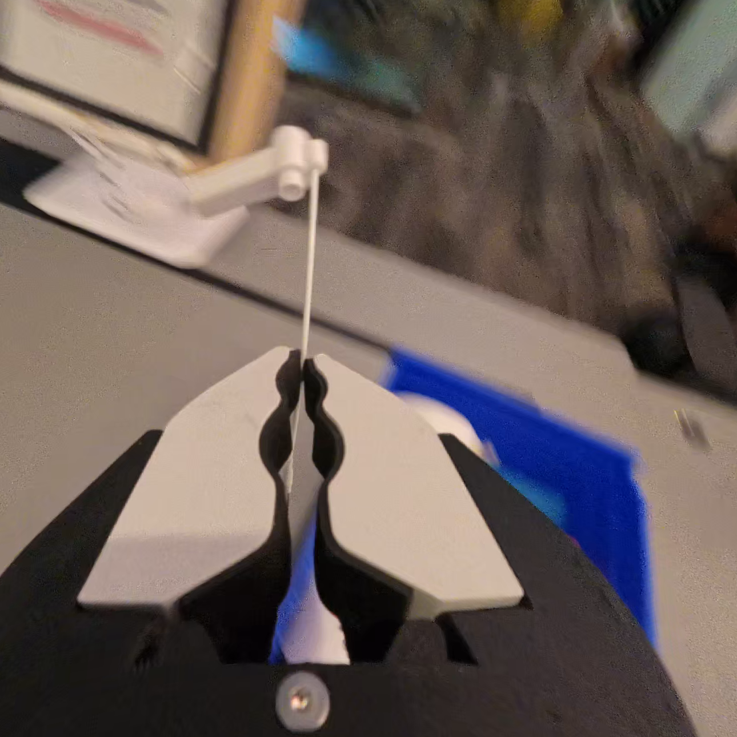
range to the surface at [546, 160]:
286 centimetres
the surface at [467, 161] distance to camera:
259 centimetres
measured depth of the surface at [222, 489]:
8 centimetres
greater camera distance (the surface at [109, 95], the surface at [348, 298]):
the surface at [348, 298]
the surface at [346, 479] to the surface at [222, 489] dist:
2 centimetres
